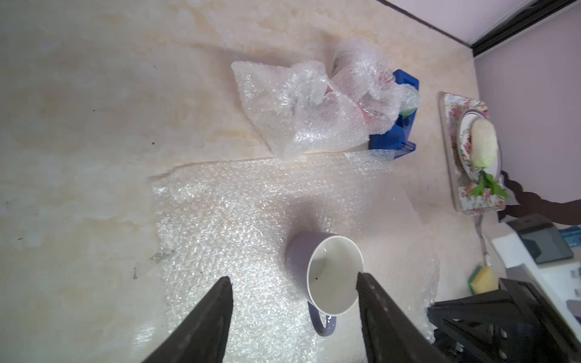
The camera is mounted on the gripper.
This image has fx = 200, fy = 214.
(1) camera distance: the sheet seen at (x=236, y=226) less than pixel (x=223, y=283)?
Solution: No.
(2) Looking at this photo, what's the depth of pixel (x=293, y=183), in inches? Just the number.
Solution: 13.2
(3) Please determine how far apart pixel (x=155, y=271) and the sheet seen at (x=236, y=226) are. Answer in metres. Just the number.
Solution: 0.107
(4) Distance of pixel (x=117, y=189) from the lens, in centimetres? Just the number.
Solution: 24.7
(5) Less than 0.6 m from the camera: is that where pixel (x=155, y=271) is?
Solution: Yes.
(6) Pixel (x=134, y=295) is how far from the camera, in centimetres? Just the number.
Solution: 23.9
